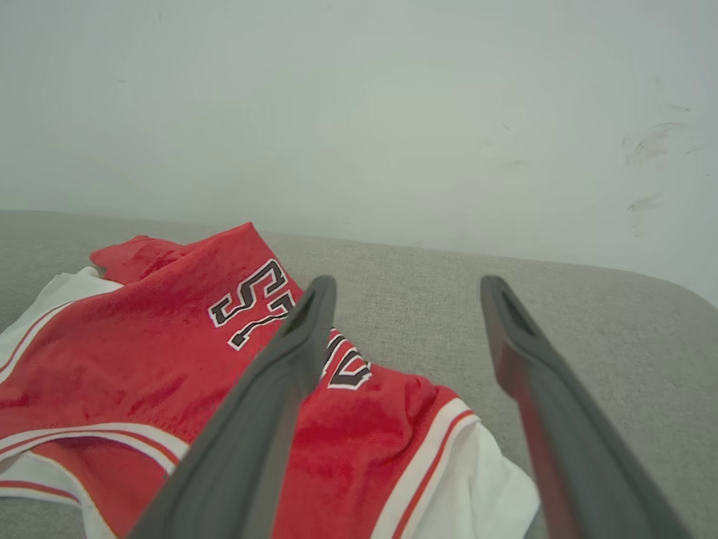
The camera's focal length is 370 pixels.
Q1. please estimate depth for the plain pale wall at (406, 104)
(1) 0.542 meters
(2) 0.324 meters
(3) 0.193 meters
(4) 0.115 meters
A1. 1

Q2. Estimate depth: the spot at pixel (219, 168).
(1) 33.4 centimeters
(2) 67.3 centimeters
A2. 2

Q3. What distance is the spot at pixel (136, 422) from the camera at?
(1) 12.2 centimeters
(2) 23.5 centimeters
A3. 2

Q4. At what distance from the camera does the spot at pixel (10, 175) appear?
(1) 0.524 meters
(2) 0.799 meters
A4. 2

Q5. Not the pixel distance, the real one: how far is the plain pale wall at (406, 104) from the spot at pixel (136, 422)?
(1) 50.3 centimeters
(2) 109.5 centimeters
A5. 1

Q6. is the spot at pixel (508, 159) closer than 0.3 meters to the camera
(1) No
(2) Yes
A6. 1

